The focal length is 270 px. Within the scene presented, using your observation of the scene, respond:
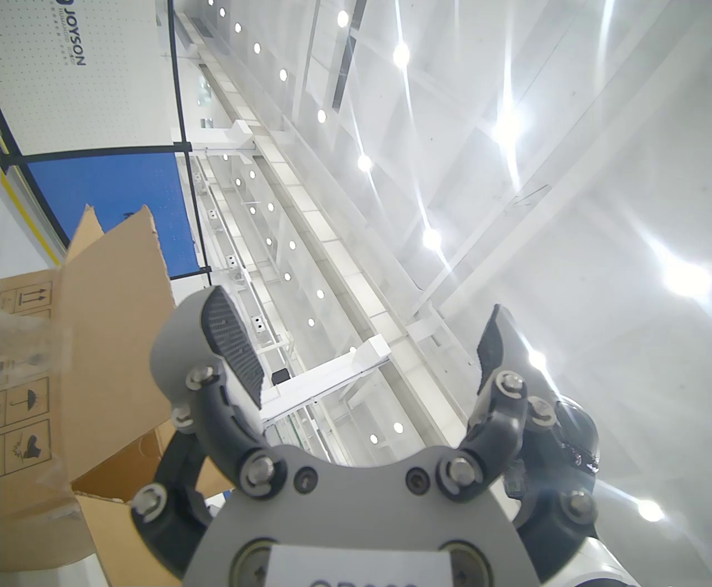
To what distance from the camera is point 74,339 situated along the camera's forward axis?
0.23m

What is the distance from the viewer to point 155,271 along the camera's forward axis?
0.796 feet

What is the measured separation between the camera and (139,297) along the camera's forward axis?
233mm

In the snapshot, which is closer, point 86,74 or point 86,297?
point 86,297

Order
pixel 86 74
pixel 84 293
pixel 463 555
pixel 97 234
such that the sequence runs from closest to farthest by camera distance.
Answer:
pixel 463 555 < pixel 84 293 < pixel 97 234 < pixel 86 74

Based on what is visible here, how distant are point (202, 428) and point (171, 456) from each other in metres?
0.02

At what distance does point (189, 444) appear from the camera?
7.8 cm

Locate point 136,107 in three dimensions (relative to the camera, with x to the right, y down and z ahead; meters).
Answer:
(-1.482, -1.213, 1.611)

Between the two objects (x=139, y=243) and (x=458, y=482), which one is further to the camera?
(x=139, y=243)

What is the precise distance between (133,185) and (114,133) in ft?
1.24

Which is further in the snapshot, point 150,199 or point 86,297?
point 150,199

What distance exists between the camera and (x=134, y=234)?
268mm

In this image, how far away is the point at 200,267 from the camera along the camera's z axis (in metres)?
2.76

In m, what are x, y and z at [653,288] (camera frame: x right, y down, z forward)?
(2.301, -0.038, 1.942)

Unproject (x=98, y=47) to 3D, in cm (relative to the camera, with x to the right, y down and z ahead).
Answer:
(-151.6, -140.3, 131.9)

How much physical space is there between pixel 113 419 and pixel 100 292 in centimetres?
12.4

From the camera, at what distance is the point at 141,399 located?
0.20m

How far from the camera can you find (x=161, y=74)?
156.1cm

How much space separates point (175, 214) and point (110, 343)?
2.54m

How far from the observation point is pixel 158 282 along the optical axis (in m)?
0.24

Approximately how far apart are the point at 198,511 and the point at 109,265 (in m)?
0.29

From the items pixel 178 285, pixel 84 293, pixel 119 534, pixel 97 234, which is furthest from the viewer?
pixel 178 285

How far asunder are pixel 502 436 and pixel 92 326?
1.067 ft
